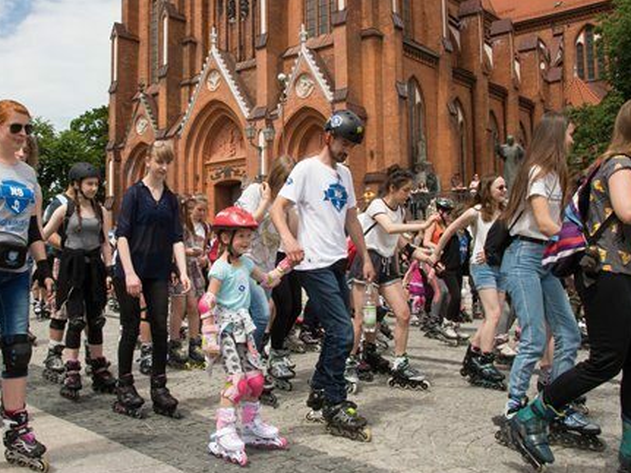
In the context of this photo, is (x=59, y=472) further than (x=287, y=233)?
No

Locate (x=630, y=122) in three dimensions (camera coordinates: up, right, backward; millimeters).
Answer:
(655, 1790, -3905)

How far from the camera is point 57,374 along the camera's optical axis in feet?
21.1

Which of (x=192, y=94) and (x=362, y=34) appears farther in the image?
(x=192, y=94)

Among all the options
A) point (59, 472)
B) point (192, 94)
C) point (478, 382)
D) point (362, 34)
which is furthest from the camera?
point (192, 94)

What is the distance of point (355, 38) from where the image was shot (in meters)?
26.2

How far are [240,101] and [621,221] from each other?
87.7 ft

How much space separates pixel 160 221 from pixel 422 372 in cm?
323

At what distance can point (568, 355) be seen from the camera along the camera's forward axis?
14.8 feet

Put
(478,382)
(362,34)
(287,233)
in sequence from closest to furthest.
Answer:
(287,233)
(478,382)
(362,34)

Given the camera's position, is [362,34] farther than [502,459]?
Yes

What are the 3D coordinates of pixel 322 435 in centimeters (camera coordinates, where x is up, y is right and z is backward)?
(-135, 4, -455)

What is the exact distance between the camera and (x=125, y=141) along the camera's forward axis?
35297 mm

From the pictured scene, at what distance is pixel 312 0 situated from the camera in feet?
92.6

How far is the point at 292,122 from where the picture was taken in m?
27.7

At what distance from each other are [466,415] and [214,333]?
2.17 metres

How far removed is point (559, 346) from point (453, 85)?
28.5 meters

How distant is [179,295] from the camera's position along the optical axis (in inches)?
297

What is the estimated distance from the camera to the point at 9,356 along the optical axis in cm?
377

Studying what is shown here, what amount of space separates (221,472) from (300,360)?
408 cm

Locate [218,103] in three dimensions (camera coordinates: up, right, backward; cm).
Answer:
(623, -452, -3050)

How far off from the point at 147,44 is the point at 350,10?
46.3 ft

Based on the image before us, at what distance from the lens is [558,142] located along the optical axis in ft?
14.3
